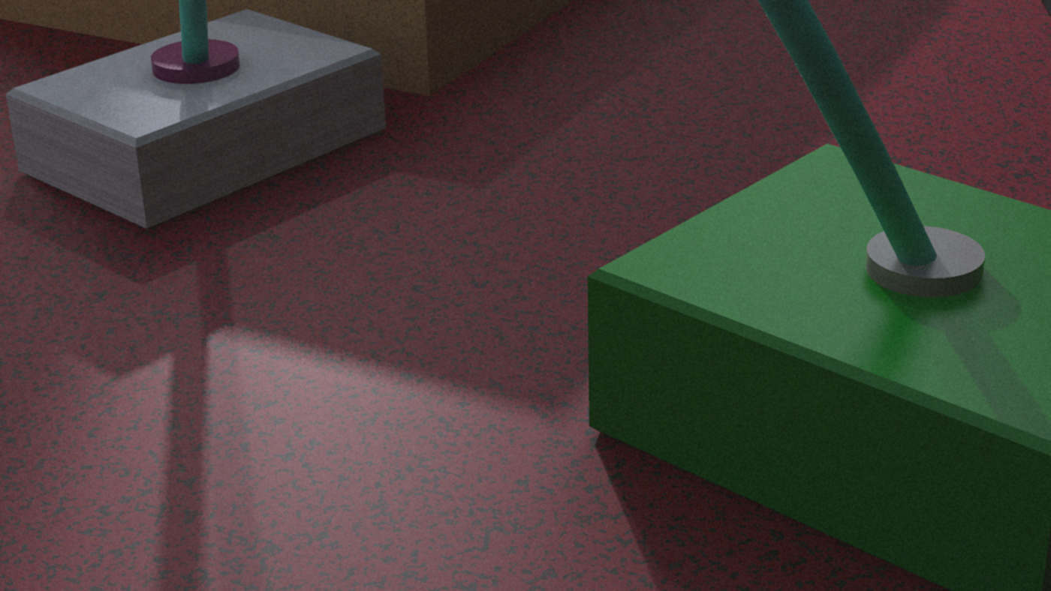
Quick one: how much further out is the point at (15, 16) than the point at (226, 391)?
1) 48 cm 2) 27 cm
2
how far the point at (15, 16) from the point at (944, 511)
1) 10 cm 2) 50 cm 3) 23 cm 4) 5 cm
2
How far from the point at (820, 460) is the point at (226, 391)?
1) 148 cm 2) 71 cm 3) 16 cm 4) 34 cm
3
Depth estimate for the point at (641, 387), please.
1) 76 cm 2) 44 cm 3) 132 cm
2
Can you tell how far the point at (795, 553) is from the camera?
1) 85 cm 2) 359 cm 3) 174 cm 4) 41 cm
4
